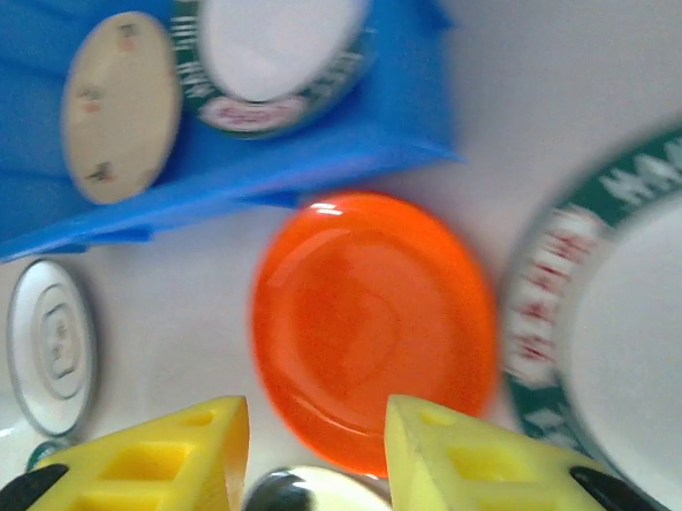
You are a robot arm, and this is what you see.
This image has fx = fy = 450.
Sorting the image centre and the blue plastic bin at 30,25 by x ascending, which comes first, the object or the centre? the object
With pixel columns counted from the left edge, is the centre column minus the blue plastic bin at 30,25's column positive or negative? positive
